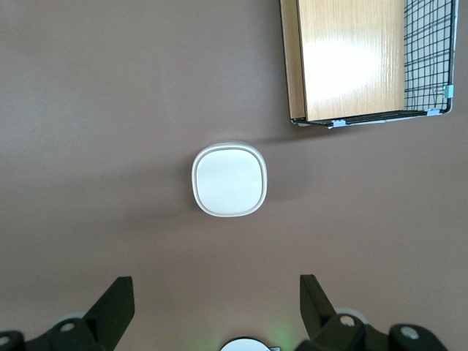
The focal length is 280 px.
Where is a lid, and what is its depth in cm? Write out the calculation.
Location: (229, 170)
Opposite edges: (192, 179), (266, 179)
Apparent span = 266 - 192 = 74 px
Real span ≈ 13.0 cm
Distance from the camera = focal length × real span / apparent span = 280 × 13.0 / 74 = 49.2 cm
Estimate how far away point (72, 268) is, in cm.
68.1
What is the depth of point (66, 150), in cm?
62.3
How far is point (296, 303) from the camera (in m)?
0.700
